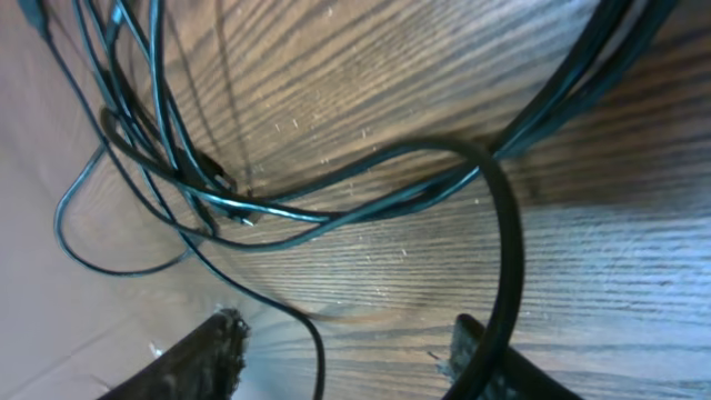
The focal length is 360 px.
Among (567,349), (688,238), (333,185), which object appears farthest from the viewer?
(333,185)

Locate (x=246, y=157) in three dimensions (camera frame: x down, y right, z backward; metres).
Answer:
(-0.021, -0.055, -0.187)

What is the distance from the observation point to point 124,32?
7.97 inches

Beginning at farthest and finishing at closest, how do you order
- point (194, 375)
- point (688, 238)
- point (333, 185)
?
point (333, 185)
point (688, 238)
point (194, 375)

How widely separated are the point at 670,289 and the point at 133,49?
26.1 centimetres

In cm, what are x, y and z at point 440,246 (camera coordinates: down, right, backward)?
(1.8, 3.3, -13.6)

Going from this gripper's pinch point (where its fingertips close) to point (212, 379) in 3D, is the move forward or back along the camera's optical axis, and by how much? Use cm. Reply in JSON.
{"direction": "back", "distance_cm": 2.2}

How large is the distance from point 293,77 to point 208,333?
100mm

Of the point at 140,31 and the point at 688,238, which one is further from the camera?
the point at 140,31

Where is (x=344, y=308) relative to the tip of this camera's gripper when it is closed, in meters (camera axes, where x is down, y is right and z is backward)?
(0.026, -0.004, -0.103)

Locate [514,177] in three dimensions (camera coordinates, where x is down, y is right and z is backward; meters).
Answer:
(-0.006, 0.048, -0.105)

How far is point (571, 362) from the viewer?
12.4cm

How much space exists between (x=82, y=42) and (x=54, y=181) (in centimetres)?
40.2

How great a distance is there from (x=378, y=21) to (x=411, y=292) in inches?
4.28

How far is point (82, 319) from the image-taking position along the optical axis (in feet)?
2.325

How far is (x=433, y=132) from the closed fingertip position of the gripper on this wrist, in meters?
0.065

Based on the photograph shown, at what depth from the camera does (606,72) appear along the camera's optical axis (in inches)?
3.14

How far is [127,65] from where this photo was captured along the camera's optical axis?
0.218 m

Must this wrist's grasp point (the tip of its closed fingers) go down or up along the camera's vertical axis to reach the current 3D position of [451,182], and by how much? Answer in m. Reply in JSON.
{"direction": "up", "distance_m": 0.040}

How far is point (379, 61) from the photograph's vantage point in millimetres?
115

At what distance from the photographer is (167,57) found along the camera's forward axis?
0.188 m

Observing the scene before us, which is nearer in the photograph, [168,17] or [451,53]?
[451,53]

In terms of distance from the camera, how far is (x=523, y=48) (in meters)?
0.089

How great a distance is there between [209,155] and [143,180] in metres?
0.120

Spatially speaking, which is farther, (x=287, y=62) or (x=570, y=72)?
(x=287, y=62)

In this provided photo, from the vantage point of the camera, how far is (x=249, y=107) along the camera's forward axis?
0.166 m

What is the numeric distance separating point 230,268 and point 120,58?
0.156 meters
